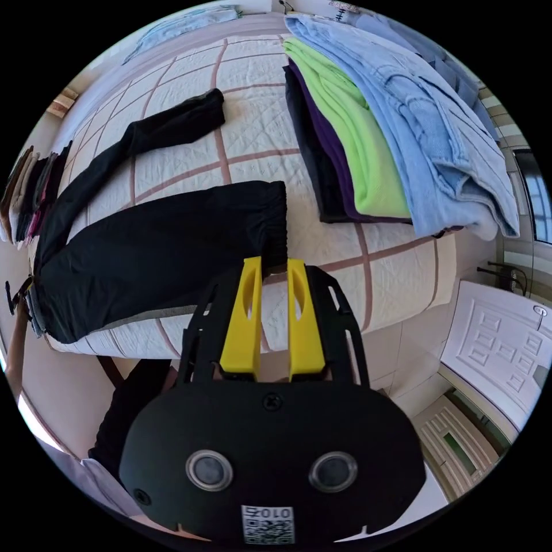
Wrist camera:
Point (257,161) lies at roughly 8 inches from the camera.
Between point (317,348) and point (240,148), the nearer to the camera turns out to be point (317,348).
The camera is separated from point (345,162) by 6 inches.
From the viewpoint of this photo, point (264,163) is 8 inches away.
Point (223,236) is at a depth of 7 inches.
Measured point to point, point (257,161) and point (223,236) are 5 inches apart.
